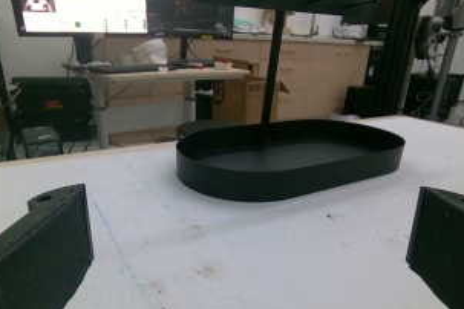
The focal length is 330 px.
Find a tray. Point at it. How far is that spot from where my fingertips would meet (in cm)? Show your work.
Where the fingertips would meet: pixel (244, 202), depth ≈ 11.4 cm
Tray: pixel (267, 161), depth ≈ 41.0 cm
Forward = object depth − fingertip depth = 41.0 − 11.4 = 29.6 cm
Right of the fingertips ≈ 5.3 cm
Down from the fingertips ≈ -3.1 cm
Straight-line distance = √(forward² + right² + down²) = √(29.6² + 5.3² + (-3.1)²) = 30.2 cm
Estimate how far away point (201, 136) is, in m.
0.412
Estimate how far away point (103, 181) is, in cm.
34.1
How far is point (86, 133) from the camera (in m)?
2.701
